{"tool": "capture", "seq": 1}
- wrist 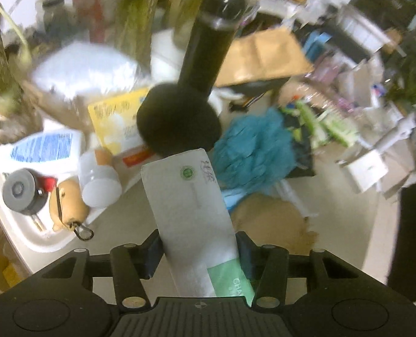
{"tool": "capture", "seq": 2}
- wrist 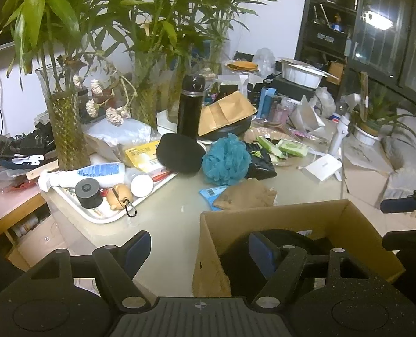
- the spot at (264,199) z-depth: 467 millimeters
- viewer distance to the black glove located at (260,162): 662 millimeters
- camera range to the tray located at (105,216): 432 millimeters
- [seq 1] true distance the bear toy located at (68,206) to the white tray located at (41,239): 75 millimeters
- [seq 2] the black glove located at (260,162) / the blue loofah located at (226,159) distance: 175 millimeters
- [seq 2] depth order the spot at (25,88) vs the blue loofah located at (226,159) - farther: the spot at (25,88)
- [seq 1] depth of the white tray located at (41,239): 230 millimeters
